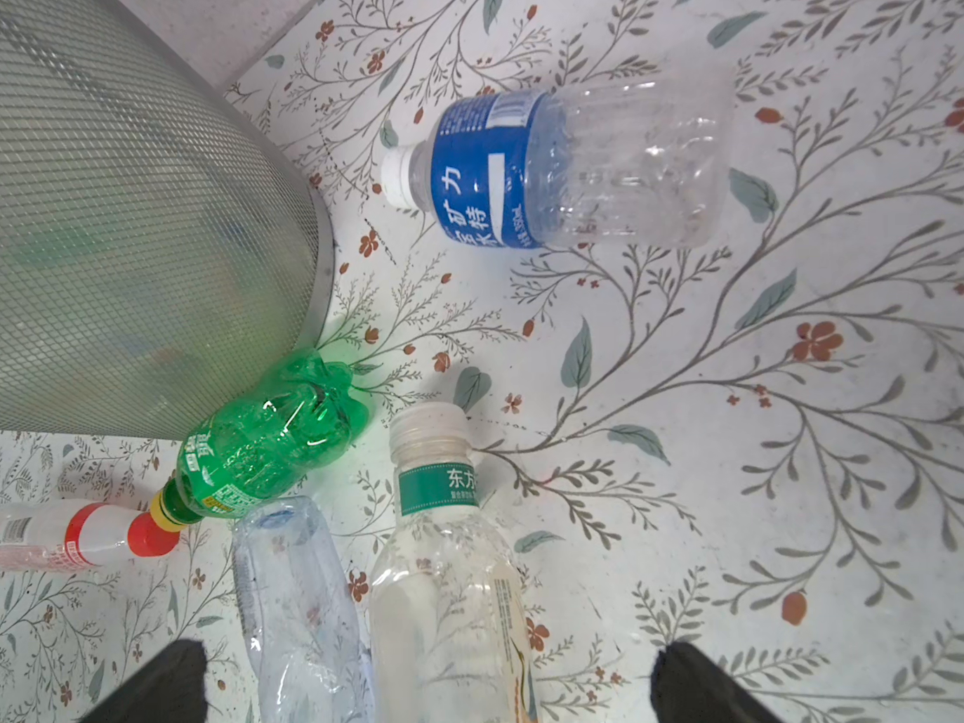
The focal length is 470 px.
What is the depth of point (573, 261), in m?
0.241
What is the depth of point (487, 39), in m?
0.294
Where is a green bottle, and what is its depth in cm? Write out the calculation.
Location: (291, 424)
Edge pixels: (223, 407), (288, 489)
Size in the image = sqrt((288 - 223)^2 + (489 - 407)^2) = 105 px
True size: about 5.8 cm
Distance = focal length * true size / size in the image = 470 * 5.8 / 105 = 26.0 cm
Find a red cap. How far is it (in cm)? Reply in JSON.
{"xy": [150, 539], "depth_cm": 34.6}
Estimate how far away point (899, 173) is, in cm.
18.0
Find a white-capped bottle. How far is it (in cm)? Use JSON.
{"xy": [566, 167], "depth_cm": 18.8}
